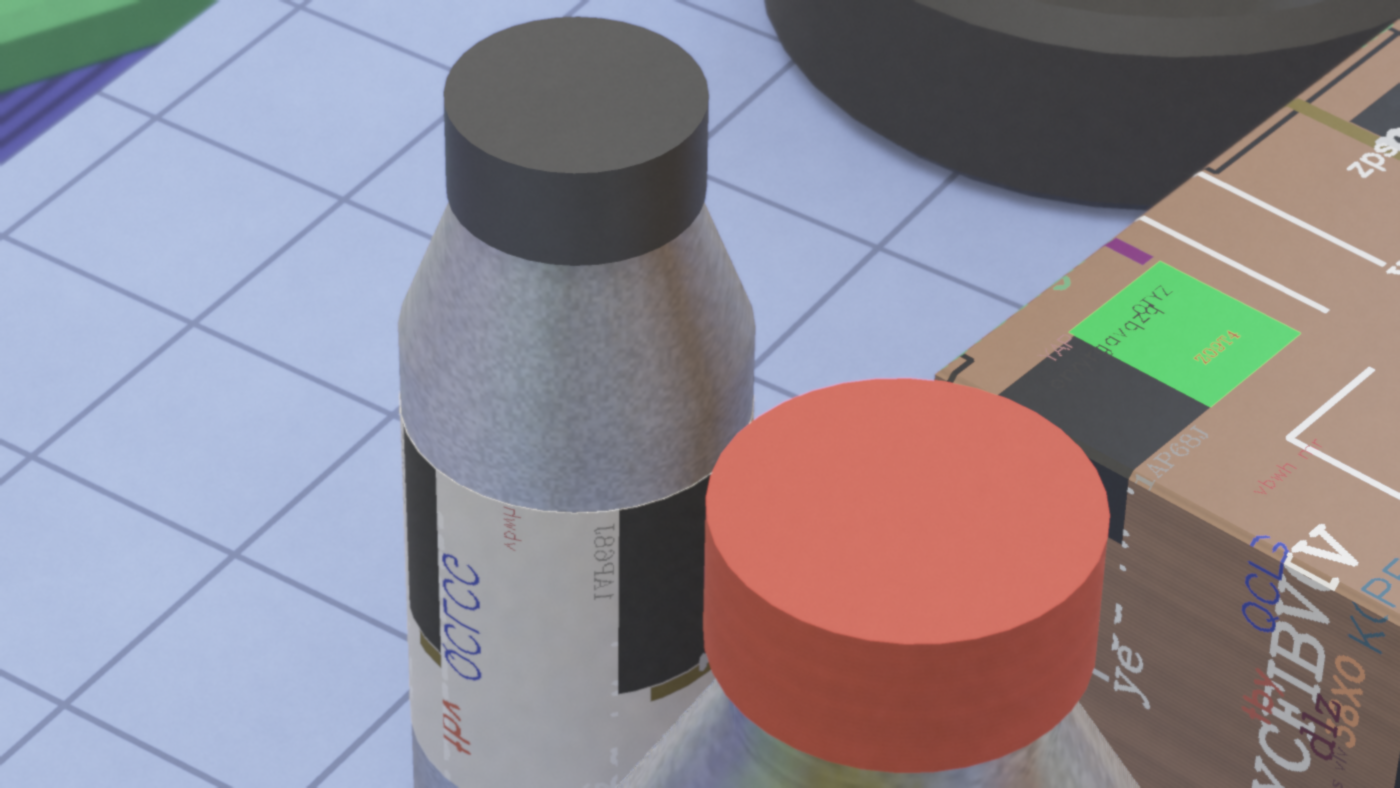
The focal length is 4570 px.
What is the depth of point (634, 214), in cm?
50.9
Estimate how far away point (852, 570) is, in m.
0.334
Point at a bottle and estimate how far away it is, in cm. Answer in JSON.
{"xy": [565, 409], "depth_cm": 51.9}
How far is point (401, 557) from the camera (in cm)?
61.8
